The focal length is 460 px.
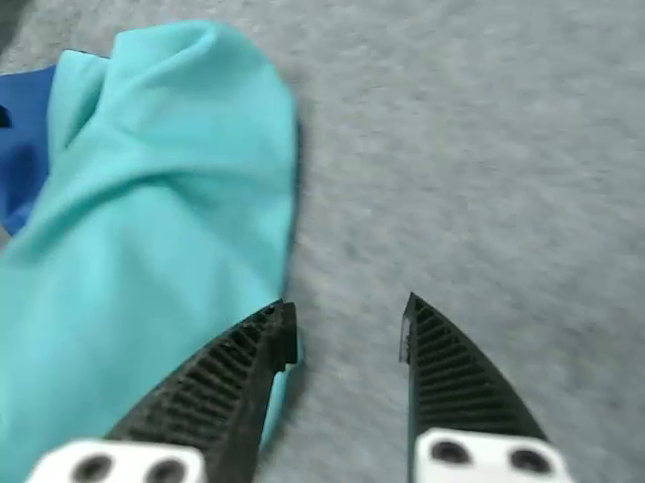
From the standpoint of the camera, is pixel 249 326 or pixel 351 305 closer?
pixel 249 326

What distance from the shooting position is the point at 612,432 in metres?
0.231

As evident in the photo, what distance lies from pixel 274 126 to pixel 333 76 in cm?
4.9

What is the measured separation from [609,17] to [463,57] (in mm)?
85

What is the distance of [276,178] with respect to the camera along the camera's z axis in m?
0.260

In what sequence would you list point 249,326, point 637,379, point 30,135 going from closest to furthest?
point 249,326
point 637,379
point 30,135

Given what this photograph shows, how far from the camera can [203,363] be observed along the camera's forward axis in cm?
10.0

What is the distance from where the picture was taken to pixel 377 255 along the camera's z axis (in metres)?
0.254

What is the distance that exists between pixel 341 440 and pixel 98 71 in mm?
255

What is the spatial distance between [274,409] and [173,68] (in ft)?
0.636

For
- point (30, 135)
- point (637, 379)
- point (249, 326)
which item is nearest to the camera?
point (249, 326)

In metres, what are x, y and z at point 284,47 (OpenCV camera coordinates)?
(-0.020, -0.116, 0.283)

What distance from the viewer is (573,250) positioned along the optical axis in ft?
0.799

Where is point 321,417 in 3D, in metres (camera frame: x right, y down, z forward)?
(0.003, 0.097, 0.245)

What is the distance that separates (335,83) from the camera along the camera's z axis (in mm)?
276

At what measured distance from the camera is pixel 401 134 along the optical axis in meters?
0.262

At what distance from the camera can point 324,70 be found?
27.8 cm

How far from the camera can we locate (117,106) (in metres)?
0.250

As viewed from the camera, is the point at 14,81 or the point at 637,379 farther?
the point at 14,81

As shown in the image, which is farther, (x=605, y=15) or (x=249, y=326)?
(x=605, y=15)

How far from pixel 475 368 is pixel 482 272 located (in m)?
0.156

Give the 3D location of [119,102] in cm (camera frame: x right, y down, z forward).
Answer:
(-10.8, -7.3, 25.1)

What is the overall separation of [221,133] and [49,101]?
0.397 ft
